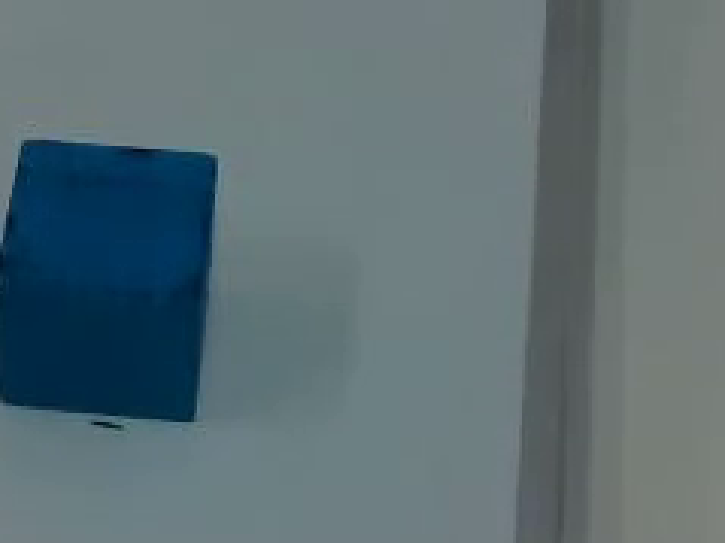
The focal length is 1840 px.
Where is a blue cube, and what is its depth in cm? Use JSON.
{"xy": [104, 277], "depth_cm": 43.0}
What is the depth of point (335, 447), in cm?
46.2
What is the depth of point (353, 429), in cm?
46.5
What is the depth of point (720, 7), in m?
0.57
